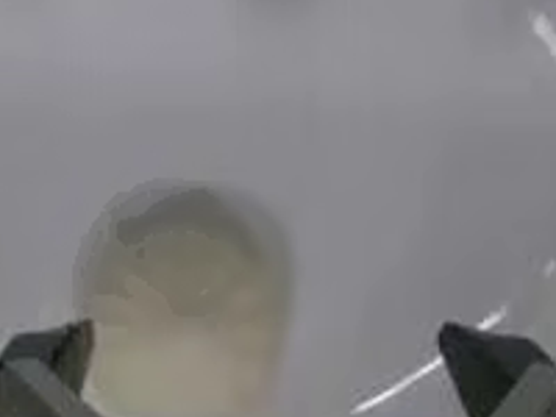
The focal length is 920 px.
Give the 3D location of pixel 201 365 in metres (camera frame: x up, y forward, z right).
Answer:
(-0.058, 0.352, -0.030)

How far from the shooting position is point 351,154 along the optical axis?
39.3 centimetres

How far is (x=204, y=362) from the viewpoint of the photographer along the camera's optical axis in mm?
352

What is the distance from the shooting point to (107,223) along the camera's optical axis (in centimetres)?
37.6

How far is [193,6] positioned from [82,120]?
0.066 m

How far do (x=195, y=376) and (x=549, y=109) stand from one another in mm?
189

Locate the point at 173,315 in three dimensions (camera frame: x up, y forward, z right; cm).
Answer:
(-4.0, 35.4, -4.0)

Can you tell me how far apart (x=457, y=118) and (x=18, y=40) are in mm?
187

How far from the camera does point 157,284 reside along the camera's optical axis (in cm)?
36.0

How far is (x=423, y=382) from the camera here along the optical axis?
400mm

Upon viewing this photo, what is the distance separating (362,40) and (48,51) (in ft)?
0.432

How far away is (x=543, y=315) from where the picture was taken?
0.413m

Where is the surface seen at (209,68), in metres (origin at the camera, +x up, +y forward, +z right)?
(0.059, 0.381, -0.029)

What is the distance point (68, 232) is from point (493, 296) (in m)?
0.182

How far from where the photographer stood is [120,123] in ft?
1.230

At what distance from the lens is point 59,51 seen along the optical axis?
36.8 centimetres

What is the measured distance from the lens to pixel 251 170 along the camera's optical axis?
386 mm
